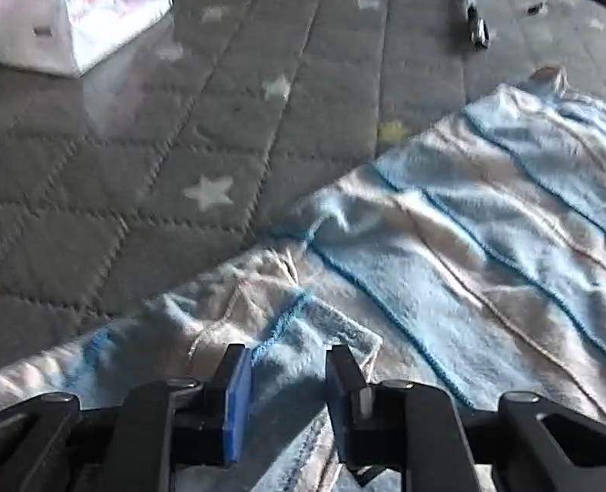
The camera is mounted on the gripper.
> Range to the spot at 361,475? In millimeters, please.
The camera is 176 mm from the spot at 361,475.
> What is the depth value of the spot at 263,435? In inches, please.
Around 6.9 in.
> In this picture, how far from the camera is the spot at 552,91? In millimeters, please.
The depth is 332 mm.
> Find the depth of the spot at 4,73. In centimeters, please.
Close to 35.8 cm.
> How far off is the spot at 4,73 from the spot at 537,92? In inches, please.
I get 14.3 in.
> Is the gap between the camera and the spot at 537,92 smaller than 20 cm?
No.
